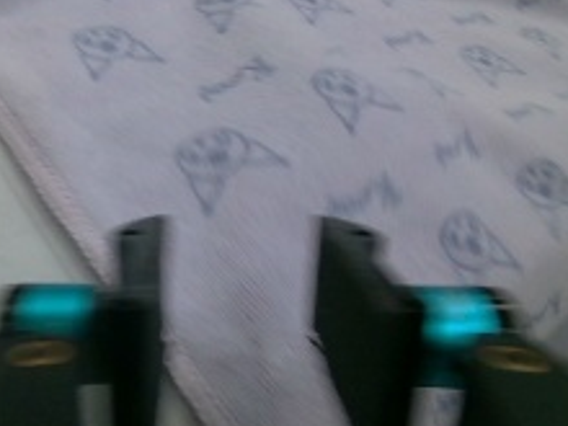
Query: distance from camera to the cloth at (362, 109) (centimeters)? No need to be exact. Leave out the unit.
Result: 20
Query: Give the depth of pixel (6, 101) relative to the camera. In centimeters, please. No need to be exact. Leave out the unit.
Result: 15
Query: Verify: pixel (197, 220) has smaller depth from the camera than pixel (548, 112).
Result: yes
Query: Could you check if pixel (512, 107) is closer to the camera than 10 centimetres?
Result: no
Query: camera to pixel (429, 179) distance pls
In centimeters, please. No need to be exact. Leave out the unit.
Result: 19
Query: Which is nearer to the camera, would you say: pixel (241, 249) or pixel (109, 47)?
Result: pixel (241, 249)
